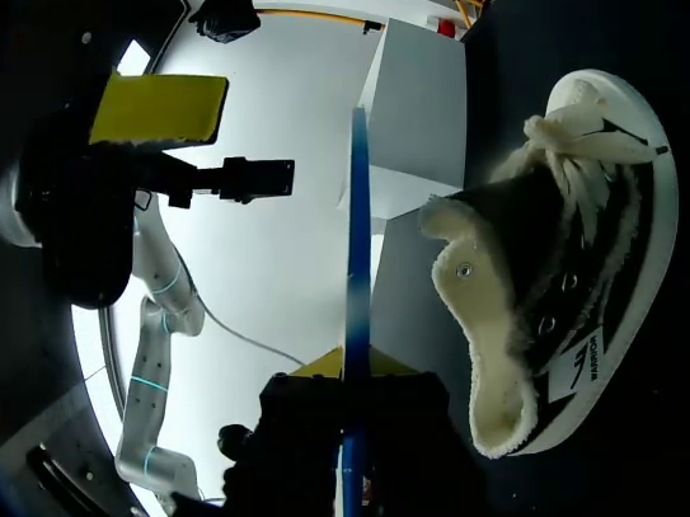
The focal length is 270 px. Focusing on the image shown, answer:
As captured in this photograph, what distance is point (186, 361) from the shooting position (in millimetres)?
1553

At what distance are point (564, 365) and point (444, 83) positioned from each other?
391 millimetres

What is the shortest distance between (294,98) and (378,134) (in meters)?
1.476

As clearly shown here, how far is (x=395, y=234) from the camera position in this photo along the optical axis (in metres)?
0.607

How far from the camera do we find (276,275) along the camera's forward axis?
1.569 meters

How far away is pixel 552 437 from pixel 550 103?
0.698 ft

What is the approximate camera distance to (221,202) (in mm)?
1494

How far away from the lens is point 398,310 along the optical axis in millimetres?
510

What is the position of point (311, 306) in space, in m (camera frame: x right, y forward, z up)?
(-0.202, 1.607, -0.293)

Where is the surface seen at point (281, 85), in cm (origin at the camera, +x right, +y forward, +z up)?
(-42.4, 143.7, 111.2)

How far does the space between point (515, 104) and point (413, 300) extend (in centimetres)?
33.8

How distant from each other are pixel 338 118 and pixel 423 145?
4.548ft

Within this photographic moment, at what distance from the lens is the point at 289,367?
5.310 ft

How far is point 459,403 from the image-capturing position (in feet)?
0.793

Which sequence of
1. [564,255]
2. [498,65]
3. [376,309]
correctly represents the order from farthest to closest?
[376,309] → [498,65] → [564,255]

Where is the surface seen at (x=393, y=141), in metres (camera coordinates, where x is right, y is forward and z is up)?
(0.060, 0.311, 0.147)

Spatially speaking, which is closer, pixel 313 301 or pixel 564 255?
pixel 564 255

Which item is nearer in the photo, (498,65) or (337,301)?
(498,65)

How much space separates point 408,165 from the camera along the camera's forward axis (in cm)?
31.5

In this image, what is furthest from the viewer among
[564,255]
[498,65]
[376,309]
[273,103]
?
[273,103]

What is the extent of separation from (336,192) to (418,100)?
1.258 metres

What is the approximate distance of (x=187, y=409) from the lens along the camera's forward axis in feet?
5.060

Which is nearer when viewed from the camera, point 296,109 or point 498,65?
point 498,65
